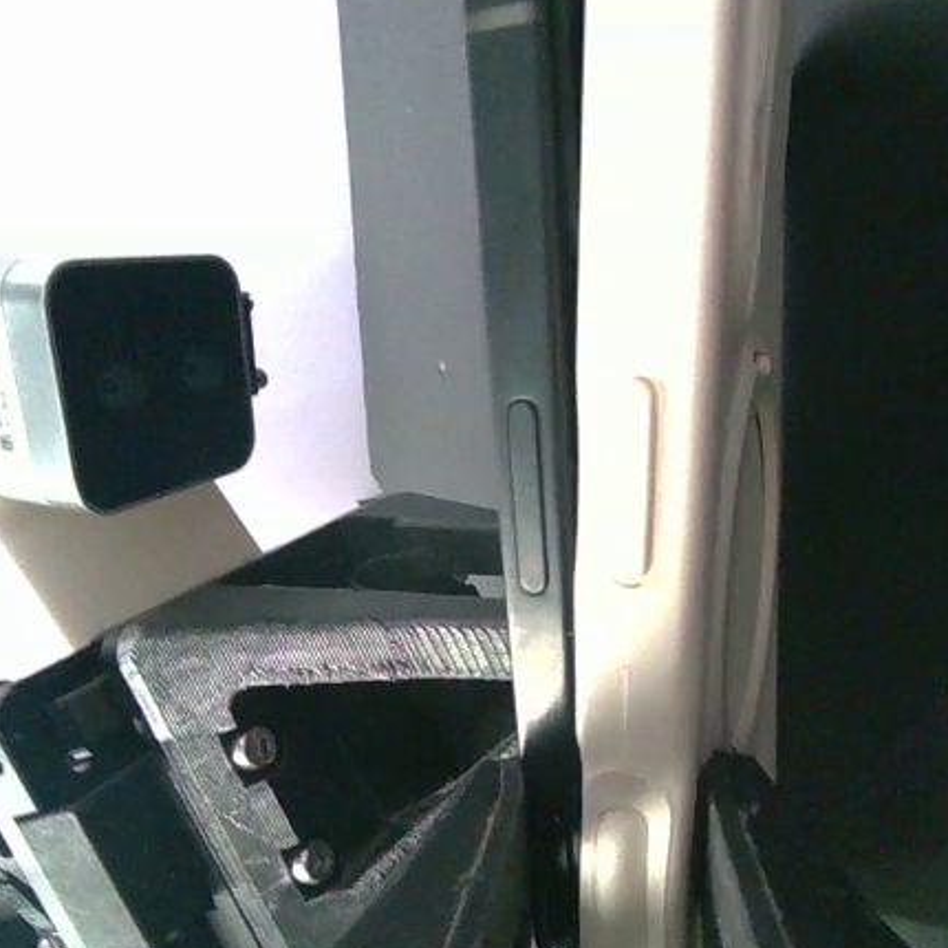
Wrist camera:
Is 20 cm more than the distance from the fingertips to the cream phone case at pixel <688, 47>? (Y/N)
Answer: Y
